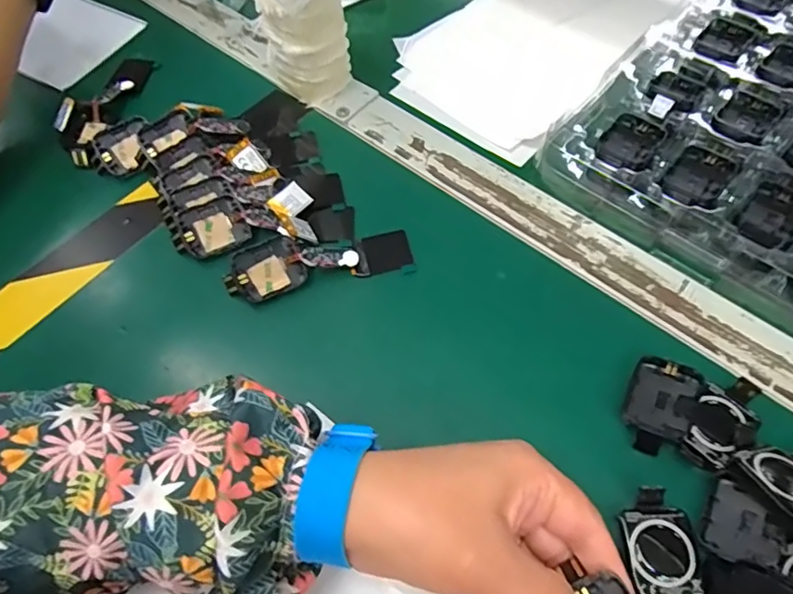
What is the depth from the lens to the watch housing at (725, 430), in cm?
28.1
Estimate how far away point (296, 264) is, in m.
0.330
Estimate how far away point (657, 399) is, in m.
0.280
